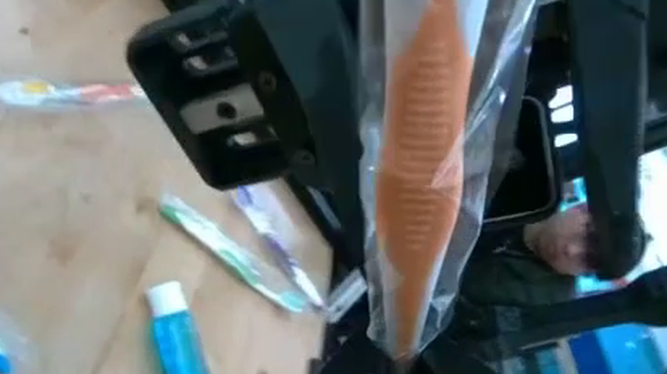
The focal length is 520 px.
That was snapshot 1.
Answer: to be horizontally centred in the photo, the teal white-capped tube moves right.
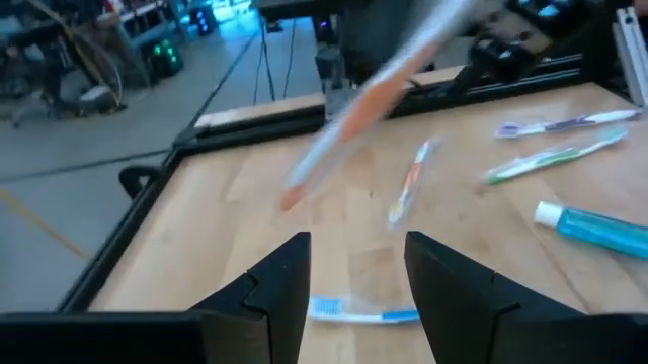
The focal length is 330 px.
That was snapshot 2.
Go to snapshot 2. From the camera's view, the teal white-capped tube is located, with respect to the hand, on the right.
